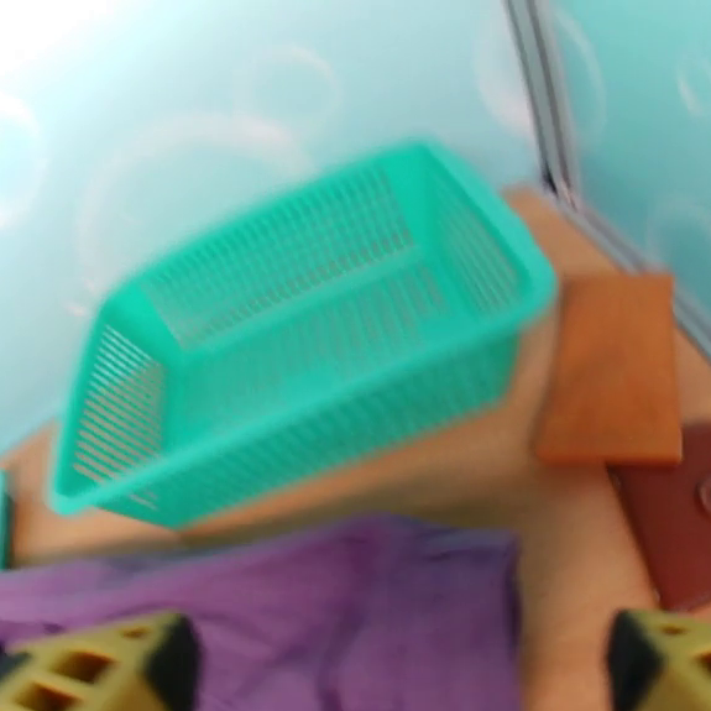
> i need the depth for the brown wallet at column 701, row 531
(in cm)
About 23.1 cm.
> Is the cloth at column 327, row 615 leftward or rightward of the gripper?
Left.
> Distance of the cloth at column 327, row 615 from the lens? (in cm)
About 26.7 cm.
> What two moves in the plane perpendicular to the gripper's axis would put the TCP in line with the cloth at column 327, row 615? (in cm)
Left by 4.5 cm / down by 14.9 cm.
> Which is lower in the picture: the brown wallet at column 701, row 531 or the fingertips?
The fingertips.
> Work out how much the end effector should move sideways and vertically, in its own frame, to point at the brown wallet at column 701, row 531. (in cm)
Right by 15.4 cm / down by 8.7 cm.
